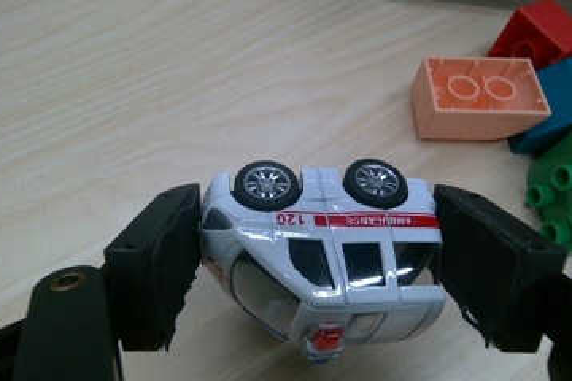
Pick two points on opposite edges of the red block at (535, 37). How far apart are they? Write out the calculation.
Actual size ≈ 3.2 cm
Edges: (508, 20), (566, 57)
Size in the image = sqrt((566 - 508)^2 + (57 - 20)^2) = 69 px
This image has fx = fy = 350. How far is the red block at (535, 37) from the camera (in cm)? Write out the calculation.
Distance from the camera = focal length * actual size / size in the image = 350 * 3.2 / 69 = 16.2 cm
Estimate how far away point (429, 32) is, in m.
0.197
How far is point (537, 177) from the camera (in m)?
0.147
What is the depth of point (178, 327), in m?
0.127
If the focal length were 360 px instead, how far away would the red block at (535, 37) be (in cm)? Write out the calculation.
Distance from the camera = focal length * actual size / size in the image = 360 * 3.2 / 69 = 16.7 cm
